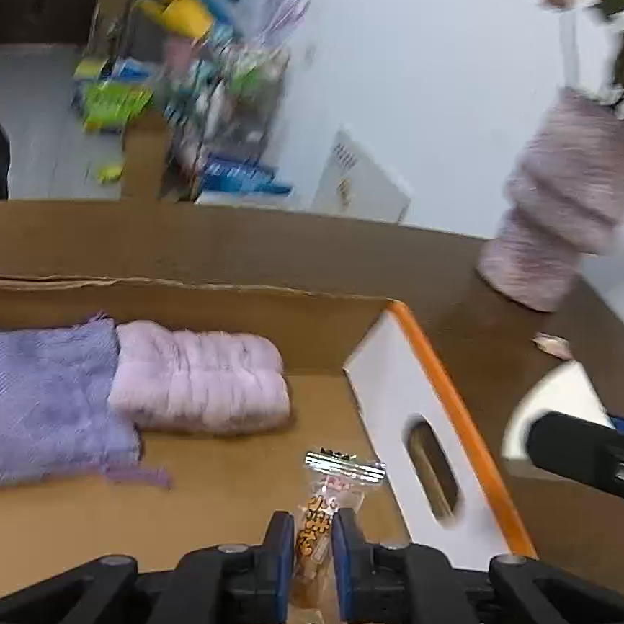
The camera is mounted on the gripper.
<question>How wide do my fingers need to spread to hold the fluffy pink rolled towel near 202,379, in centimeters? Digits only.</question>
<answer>6.0</answer>
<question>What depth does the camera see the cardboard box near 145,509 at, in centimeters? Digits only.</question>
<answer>26.2</answer>
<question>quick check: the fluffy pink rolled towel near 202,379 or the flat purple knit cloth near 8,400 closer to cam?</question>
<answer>flat purple knit cloth</answer>
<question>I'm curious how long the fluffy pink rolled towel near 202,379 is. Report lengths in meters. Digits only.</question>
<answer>0.097</answer>
